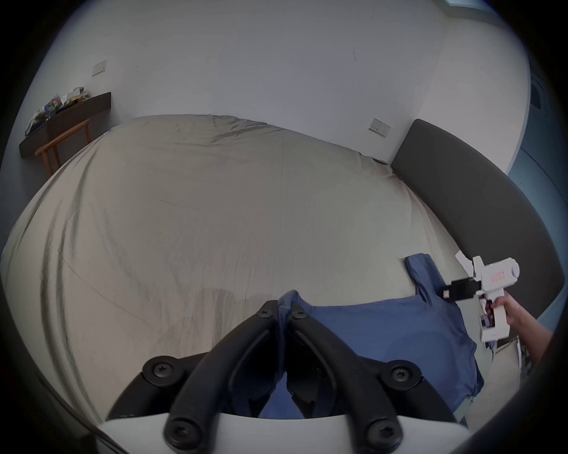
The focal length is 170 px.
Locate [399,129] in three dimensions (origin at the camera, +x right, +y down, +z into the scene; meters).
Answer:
(0.886, -0.762, 0.955)

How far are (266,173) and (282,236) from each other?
0.757 feet

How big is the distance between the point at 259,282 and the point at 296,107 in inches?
40.97

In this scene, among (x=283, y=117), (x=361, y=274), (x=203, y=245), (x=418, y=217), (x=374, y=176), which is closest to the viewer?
(x=203, y=245)

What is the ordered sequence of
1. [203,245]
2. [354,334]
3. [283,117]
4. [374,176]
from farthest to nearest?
[283,117] → [374,176] → [203,245] → [354,334]

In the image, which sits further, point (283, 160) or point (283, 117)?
point (283, 117)

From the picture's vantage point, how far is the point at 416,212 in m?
0.635

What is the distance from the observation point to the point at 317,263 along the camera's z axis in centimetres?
29.0

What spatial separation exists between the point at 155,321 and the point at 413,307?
1.473ft

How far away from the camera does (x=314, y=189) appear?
1.554 ft

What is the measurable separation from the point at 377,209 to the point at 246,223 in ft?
1.441

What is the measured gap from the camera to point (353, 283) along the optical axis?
27.9cm

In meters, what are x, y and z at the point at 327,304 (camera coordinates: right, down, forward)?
(0.068, 0.119, 0.239)

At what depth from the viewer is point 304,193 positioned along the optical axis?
0.443 metres

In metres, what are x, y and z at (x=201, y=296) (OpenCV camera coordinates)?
(-0.110, 0.091, 0.195)

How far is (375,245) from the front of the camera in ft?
1.228

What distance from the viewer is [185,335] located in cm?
15.3

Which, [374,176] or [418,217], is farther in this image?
[374,176]

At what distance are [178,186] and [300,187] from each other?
1.036 feet

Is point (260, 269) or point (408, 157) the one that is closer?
point (260, 269)

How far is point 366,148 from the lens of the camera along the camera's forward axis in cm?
108.6

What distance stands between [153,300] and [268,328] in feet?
0.630

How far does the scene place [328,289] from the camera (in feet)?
0.847
